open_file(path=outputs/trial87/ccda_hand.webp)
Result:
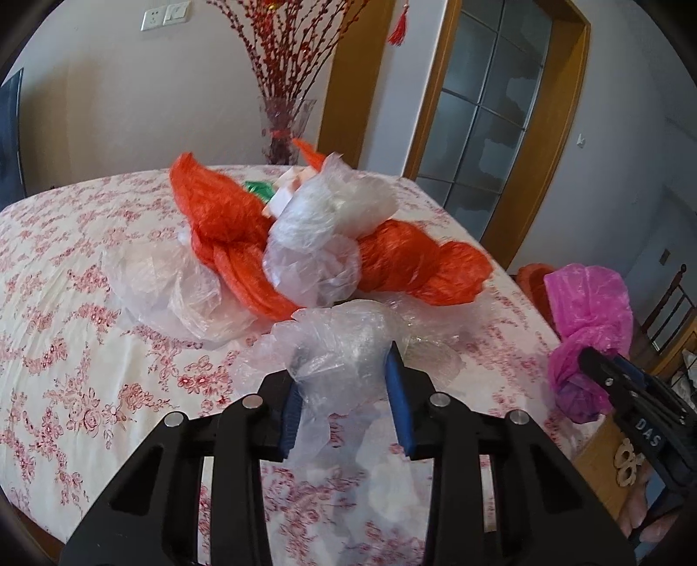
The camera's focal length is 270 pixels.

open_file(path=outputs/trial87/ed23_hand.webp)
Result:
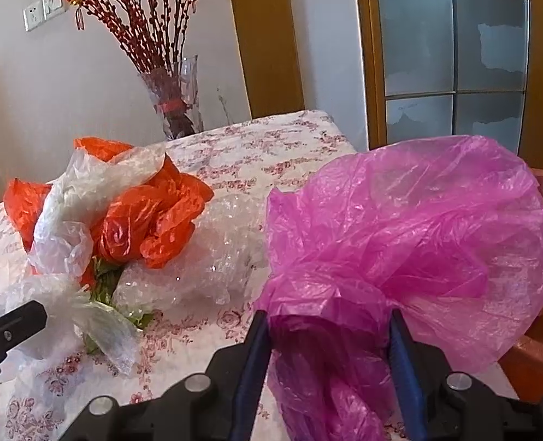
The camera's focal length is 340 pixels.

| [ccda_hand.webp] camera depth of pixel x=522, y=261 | 66.4 inches. |
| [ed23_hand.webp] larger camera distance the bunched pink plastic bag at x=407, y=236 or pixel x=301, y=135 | Pixel x=301, y=135. |
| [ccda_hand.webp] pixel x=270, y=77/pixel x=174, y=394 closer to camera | Pixel x=174, y=394. |
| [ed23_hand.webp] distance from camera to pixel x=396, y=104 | 51.4 inches. |
